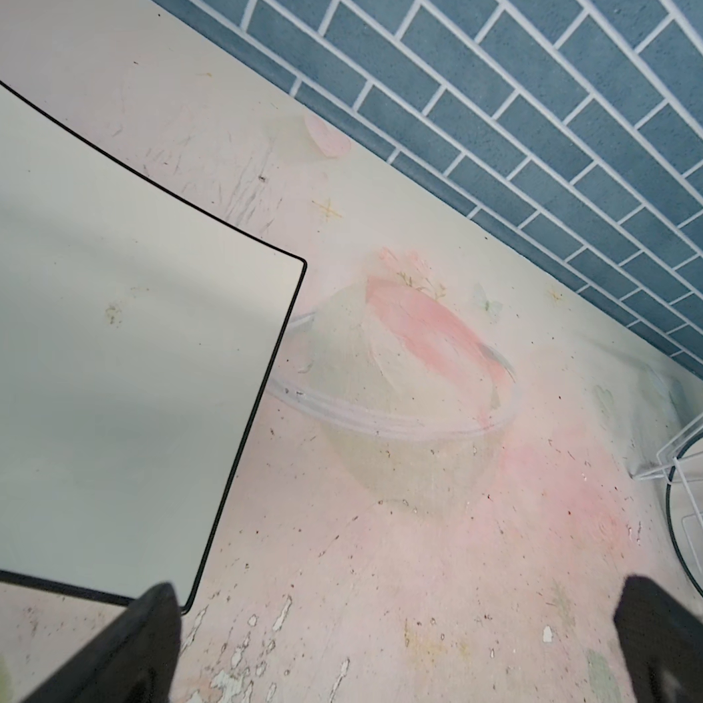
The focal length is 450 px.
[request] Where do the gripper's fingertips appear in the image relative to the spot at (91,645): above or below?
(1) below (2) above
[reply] 2
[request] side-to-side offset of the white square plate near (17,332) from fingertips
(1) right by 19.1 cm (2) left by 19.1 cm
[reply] 2
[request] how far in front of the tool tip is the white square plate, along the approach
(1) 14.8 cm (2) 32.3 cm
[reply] 1
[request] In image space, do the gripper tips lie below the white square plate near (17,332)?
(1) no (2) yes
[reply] 2
